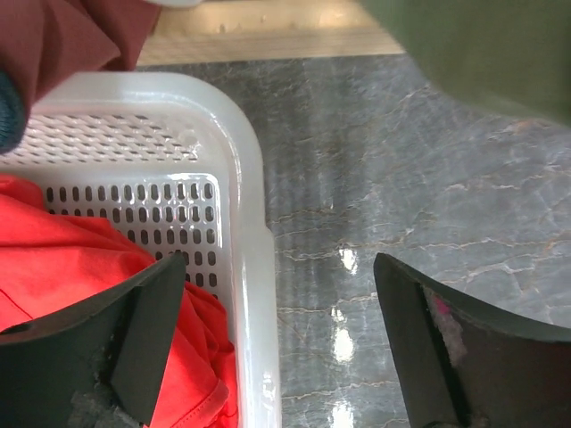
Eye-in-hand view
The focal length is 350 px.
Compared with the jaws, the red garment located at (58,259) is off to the left.
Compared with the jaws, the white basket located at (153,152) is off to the left.
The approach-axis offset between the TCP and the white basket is 8 cm.
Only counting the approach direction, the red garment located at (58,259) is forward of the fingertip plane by 2 cm.
